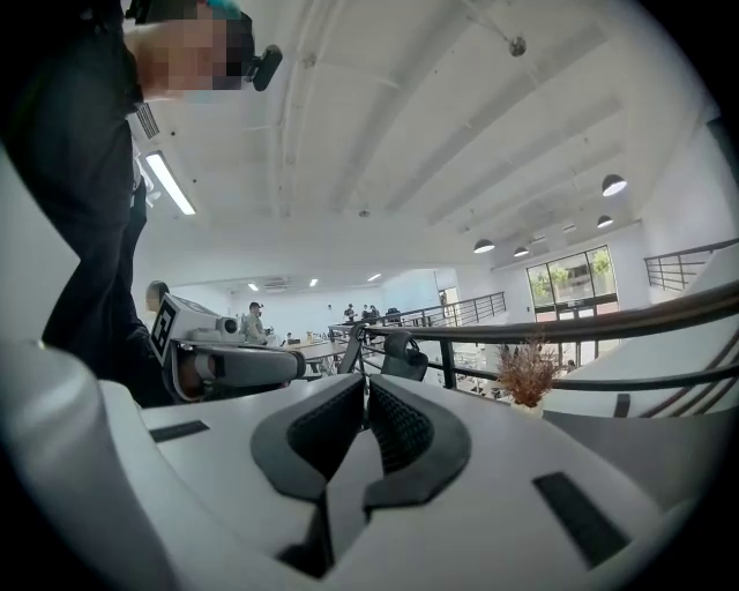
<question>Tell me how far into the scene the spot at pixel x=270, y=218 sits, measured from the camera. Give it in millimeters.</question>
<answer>3104 millimeters</answer>
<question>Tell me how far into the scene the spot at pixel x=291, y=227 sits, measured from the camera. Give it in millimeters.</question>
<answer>3260 millimeters</answer>
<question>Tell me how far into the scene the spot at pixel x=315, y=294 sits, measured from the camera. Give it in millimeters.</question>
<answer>6451 millimeters</answer>
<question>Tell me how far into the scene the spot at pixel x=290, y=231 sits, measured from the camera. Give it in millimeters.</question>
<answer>3252 millimeters</answer>
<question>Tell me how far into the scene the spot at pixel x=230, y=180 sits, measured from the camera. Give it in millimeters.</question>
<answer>2004 millimeters</answer>
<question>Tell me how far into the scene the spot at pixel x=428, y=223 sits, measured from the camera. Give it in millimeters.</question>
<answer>4567 millimeters</answer>
